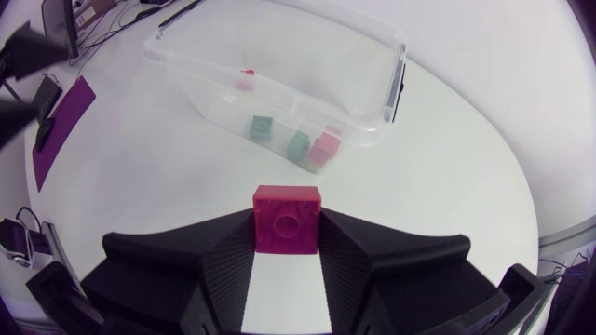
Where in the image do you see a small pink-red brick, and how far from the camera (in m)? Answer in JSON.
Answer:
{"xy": [244, 82], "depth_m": 0.156}

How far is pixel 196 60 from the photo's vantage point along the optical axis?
0.17 m

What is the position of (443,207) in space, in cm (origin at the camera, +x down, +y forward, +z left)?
(9.0, 29.3, -27.1)

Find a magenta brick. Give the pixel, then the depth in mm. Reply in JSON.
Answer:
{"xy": [287, 218], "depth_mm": 92}

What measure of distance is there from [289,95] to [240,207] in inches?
7.69

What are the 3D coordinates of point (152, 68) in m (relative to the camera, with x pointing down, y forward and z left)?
(-0.217, 0.407, 0.337)

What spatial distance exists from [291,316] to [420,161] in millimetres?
327

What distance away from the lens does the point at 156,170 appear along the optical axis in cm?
30.5

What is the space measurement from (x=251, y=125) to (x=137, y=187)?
0.23 meters

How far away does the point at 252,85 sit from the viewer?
0.15 meters

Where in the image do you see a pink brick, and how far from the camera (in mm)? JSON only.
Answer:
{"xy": [324, 149], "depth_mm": 221}

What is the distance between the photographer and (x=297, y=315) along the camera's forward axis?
0.23 m

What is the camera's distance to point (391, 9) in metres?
0.38

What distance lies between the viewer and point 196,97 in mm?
268

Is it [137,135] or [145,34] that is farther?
[145,34]

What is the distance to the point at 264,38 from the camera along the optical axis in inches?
12.23

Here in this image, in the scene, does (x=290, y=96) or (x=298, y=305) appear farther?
(x=298, y=305)

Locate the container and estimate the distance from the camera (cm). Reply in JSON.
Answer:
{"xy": [392, 58], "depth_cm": 21.7}

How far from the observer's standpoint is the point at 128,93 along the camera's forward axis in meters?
0.38

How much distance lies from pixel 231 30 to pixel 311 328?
1.569 feet

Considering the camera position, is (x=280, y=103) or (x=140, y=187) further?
(x=140, y=187)
